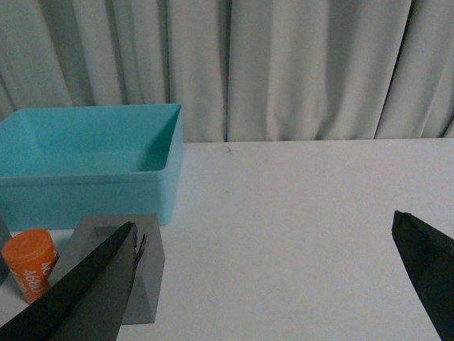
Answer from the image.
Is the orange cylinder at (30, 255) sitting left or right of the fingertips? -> left
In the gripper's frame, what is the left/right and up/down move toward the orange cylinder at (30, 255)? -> left: 21.2 cm and down: 18.5 cm
